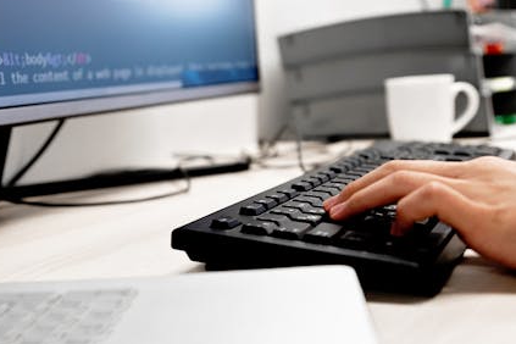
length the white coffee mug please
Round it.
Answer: 0.1 m
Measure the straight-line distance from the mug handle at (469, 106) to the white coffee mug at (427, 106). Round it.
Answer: 0.1 m
